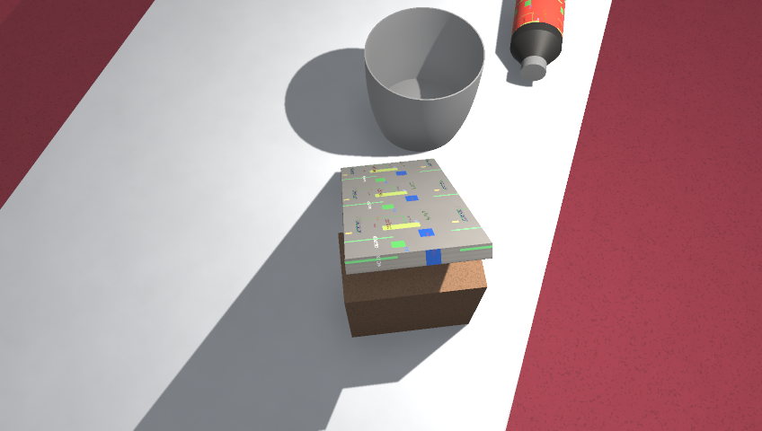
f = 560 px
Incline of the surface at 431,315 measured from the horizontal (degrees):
90
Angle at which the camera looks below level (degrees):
64
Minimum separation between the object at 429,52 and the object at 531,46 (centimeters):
7.1
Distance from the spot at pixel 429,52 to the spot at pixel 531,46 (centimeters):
12.2
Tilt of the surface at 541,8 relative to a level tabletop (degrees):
6
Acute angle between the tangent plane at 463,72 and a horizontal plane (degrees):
83
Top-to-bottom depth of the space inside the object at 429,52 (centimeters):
10.5
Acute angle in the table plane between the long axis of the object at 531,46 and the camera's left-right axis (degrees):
79
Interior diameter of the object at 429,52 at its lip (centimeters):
12.3
